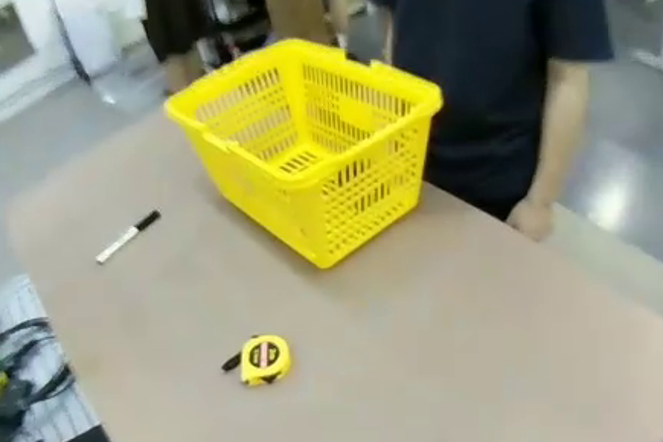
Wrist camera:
### Is the round yellow tape measure less than 40 millimetres in width? Answer yes or no.
no

### Okay, so there's the round yellow tape measure. Is the yellow basket at column 310, row 136 farther from the camera than that, or closer?
farther

### Hey, in this wrist-cam shot, is the round yellow tape measure down or up from the yellow basket at column 310, row 136?
down

